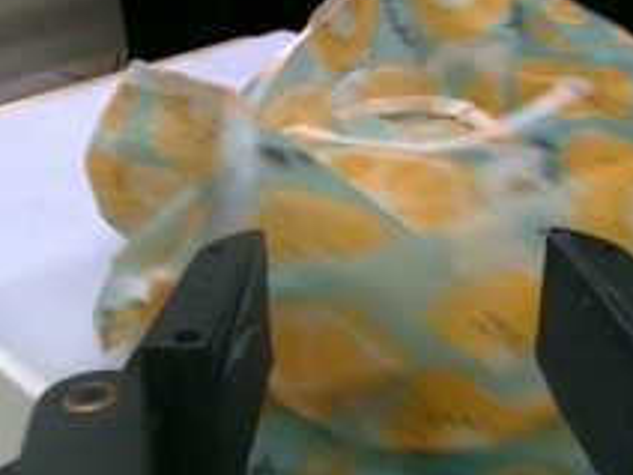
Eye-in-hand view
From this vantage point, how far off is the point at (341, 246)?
15.2 centimeters
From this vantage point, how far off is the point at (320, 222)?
15.2 centimeters
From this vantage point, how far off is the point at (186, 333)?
7.7 centimeters
